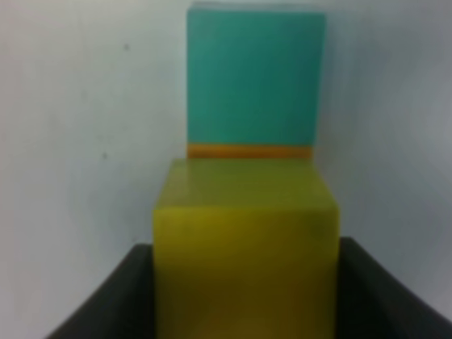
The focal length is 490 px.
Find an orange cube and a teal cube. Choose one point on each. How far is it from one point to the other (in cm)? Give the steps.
Orange cube: pixel (249, 150), depth ≈ 17.0 cm
Teal cube: pixel (253, 73), depth ≈ 16.2 cm
Difference in the image plane ≈ 2.6 cm
Depth difference = 17.0 − 16.2 = 0.8 cm
Straight-line distance = √(difference in the image plane² + depth difference²) = √(2.6² + 0.8²) = 2.7 cm
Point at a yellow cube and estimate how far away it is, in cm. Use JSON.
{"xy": [245, 257], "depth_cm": 12.9}
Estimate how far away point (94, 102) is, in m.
0.180
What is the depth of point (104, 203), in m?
0.194
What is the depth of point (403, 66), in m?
0.182
